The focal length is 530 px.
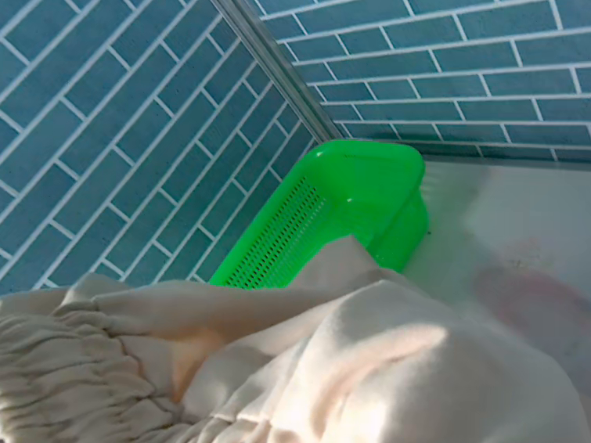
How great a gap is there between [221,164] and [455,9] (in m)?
0.44

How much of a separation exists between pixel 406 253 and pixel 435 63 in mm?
240

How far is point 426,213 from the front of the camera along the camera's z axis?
72.6 centimetres

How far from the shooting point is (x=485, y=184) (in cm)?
72.9

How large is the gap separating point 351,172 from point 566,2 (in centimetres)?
38.9

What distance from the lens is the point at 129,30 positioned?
80.7cm

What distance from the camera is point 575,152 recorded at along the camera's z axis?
25.74 inches

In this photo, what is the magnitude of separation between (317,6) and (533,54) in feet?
1.04

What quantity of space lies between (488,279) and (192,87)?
1.713 feet

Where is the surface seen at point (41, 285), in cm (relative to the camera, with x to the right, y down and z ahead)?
(-32.8, 8.3, 76.8)

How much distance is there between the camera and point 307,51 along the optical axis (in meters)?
0.86

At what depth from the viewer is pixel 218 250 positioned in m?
0.91

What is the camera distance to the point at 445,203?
2.483 ft

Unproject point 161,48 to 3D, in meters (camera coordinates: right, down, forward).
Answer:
(-0.183, -0.230, 0.833)

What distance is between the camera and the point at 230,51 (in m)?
0.89

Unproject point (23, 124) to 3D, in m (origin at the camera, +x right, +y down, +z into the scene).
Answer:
(-0.330, -0.110, 0.746)

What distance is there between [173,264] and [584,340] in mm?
607

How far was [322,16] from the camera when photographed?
2.567 feet
